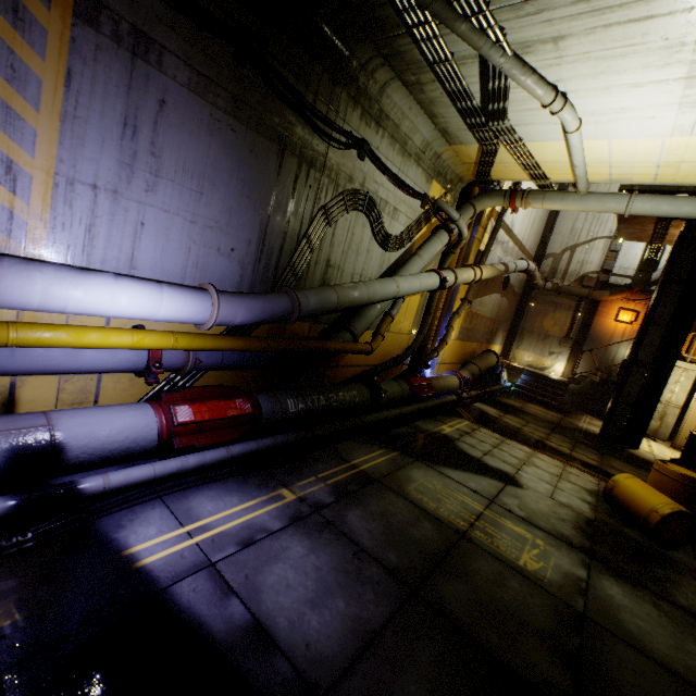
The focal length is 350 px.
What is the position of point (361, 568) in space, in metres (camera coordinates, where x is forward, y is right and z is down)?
(3.87, 0.15, 2.45)

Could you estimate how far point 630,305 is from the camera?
58.7 ft

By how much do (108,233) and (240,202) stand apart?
2.01 m

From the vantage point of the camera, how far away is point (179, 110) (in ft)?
15.2

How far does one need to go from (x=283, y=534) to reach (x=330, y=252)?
5.53 m

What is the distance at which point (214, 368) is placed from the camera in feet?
17.9

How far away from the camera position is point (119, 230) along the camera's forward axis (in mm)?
4523

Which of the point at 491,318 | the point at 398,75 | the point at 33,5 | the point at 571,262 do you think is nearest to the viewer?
the point at 33,5

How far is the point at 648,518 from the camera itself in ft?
20.0

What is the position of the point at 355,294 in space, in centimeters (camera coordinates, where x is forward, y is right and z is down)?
(672, 14, -104)

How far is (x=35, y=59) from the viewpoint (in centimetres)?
354

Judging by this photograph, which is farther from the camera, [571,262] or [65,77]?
[571,262]

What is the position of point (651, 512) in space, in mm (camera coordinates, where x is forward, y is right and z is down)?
(6102, 5329, 2889)

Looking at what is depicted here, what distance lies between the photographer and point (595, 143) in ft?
24.0

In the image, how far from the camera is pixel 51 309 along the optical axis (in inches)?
131

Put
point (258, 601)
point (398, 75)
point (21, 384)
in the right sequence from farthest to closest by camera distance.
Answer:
point (398, 75) > point (21, 384) > point (258, 601)

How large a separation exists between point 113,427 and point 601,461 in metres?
12.1

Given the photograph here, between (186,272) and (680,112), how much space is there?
854 centimetres

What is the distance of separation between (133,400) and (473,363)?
12.7 metres

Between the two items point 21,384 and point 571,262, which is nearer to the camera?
point 21,384

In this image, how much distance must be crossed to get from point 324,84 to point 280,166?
174 centimetres

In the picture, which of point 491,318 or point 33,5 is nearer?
point 33,5

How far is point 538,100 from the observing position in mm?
6055
